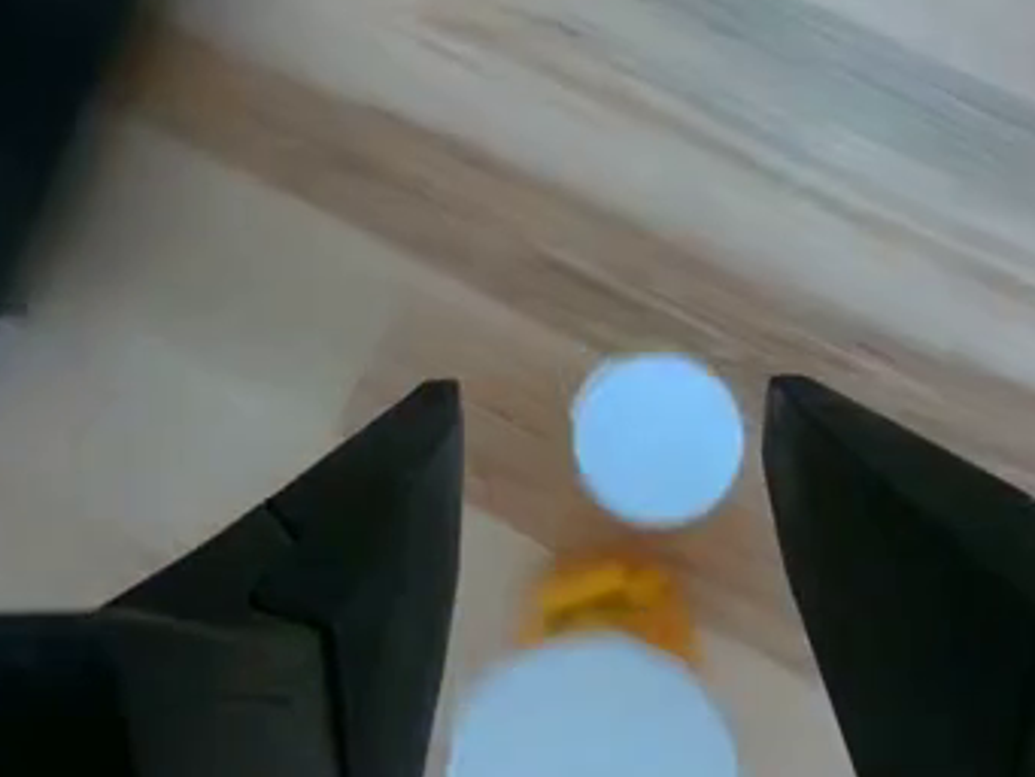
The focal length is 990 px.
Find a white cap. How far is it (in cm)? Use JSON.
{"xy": [657, 420], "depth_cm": 15.3}
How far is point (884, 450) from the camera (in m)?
0.085
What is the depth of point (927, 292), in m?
0.209
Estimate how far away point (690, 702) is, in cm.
15.0
